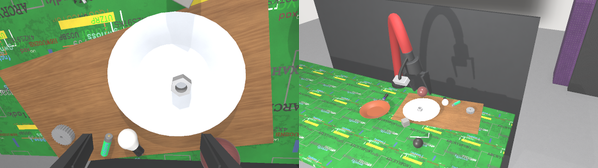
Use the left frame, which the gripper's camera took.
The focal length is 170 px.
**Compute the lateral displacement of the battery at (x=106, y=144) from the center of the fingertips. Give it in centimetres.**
Left: 7.5 centimetres

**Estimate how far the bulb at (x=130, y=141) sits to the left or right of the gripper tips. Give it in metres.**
Left: 0.028 metres

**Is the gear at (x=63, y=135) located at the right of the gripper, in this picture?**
No

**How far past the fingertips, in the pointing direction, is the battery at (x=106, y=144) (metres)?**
0.146 metres

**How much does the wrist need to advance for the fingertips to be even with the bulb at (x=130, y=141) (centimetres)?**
11.7 centimetres

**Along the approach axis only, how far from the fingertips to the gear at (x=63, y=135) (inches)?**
6.3 inches

